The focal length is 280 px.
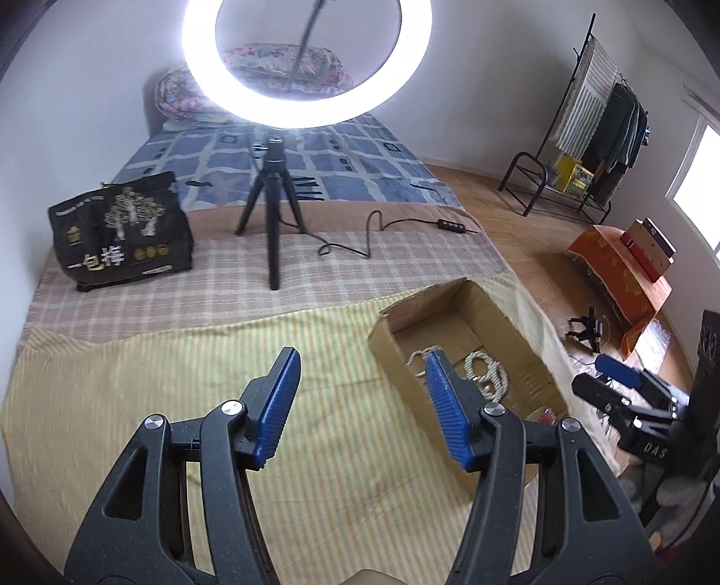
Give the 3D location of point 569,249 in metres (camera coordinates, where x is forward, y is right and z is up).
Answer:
(1.354, 1.288, 0.217)

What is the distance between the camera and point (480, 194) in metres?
1.62

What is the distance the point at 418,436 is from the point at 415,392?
0.06m

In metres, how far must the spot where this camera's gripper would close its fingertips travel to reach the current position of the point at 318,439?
0.18

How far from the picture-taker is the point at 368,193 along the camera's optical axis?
2.080 ft

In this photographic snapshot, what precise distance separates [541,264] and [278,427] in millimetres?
1519

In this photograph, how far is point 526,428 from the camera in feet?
0.22

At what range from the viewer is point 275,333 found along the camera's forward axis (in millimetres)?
323

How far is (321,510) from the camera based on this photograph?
0.20 m

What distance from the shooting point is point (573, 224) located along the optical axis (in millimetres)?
1890

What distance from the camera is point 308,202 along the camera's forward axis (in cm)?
52.9

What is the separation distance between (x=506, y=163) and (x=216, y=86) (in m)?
2.25

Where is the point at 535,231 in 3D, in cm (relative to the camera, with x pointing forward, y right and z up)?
(148.9, 110.2, 33.1)

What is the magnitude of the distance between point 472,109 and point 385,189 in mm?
1387

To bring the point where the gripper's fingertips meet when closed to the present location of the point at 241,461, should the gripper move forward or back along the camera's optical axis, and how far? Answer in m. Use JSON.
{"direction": "back", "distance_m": 0.070}

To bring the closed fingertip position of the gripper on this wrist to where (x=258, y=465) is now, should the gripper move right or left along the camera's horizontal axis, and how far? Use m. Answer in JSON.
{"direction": "left", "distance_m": 0.028}

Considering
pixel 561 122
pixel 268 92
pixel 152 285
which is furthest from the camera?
pixel 561 122

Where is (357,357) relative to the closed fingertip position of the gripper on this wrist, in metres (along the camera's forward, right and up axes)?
(0.197, -0.004, -0.054)

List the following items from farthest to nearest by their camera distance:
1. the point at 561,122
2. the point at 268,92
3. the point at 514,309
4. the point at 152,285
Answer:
the point at 561,122 → the point at 514,309 → the point at 152,285 → the point at 268,92

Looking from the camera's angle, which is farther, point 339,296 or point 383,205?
point 383,205

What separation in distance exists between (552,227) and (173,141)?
7.338ft

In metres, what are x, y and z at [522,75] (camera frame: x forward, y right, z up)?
(1.252, 1.107, 1.436)

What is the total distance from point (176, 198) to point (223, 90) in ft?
0.51

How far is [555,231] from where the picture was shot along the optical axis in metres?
1.62

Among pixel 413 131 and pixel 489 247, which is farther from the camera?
pixel 413 131

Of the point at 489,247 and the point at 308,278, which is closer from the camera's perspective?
the point at 308,278

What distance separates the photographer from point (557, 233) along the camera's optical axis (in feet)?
5.24
